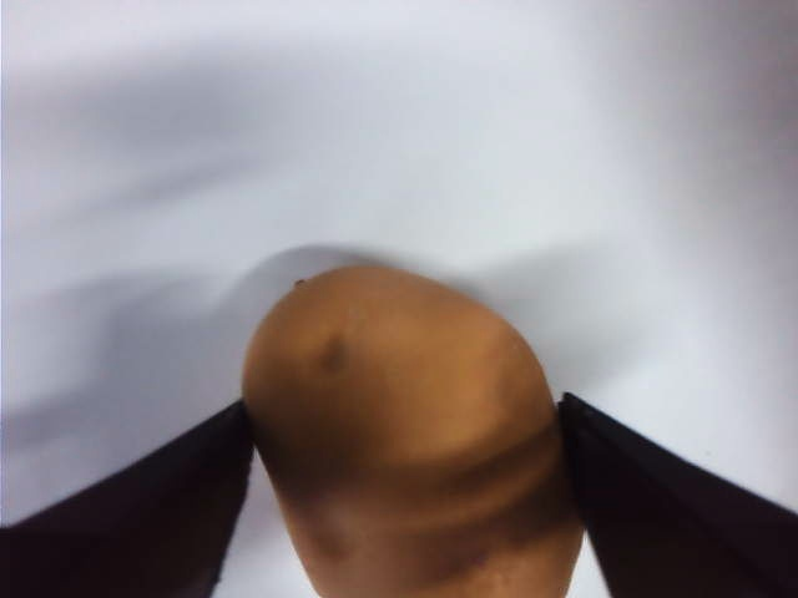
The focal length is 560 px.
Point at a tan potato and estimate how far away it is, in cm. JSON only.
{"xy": [400, 405], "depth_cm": 10.6}
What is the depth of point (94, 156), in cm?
16.6
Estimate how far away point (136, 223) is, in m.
0.167
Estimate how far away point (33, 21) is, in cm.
16.6
